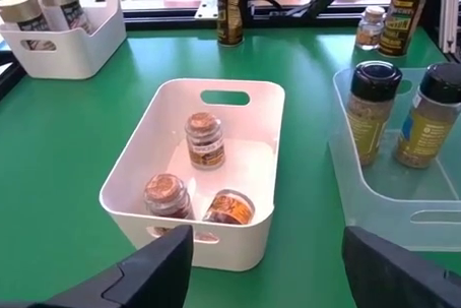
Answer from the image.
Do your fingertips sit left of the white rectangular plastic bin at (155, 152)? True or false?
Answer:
false
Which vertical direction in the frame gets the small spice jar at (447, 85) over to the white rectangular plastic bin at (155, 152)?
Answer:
down
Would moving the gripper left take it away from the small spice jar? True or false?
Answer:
true
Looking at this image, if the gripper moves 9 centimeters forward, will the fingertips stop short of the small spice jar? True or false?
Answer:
true
